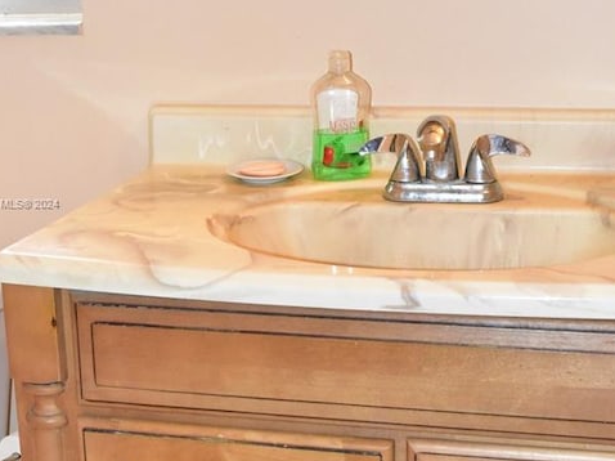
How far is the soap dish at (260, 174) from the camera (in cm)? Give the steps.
Endpoints: (228, 176), (304, 168)
True size: about 9.7 cm
Size in pixels = sqrt((304 - 228)^2 + (176 - 168)^2) = 76 px
Focal length: about 1130 px
Depth = focal length * true size / size in pixels = 1130 * 9.7 / 76 = 144.2 cm
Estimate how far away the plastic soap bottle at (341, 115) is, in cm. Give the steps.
Endpoints: (341, 50), (341, 181)
True size: about 16.8 cm
Size in pixels = 181 - 50 = 131 px
Depth = focal length * true size / size in pixels = 1130 * 16.8 / 131 = 144.9 cm
